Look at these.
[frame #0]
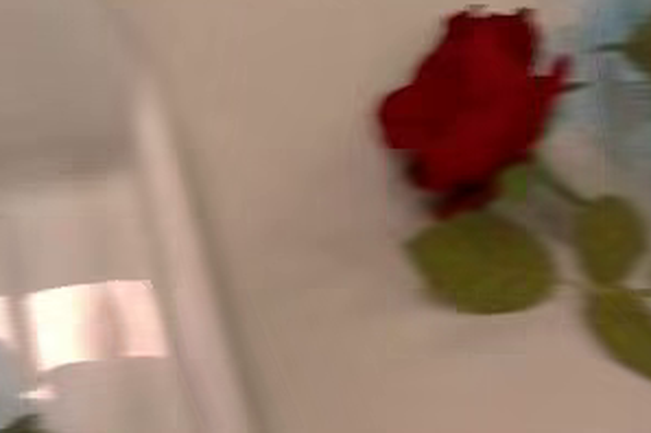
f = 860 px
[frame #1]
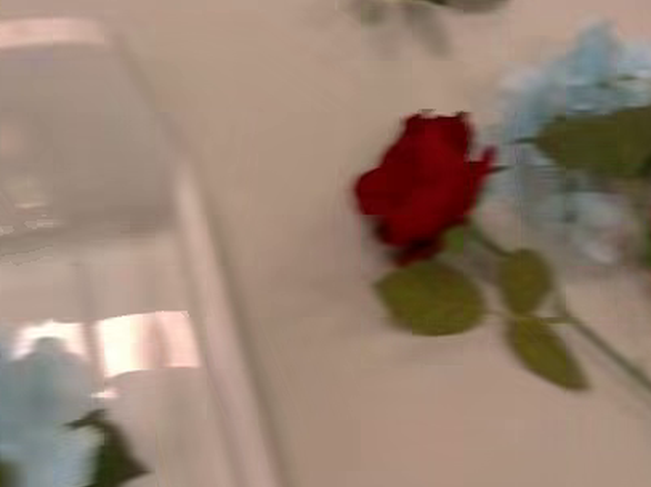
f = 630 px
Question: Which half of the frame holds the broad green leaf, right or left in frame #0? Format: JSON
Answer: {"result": "right"}

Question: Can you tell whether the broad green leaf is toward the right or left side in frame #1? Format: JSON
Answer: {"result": "right"}

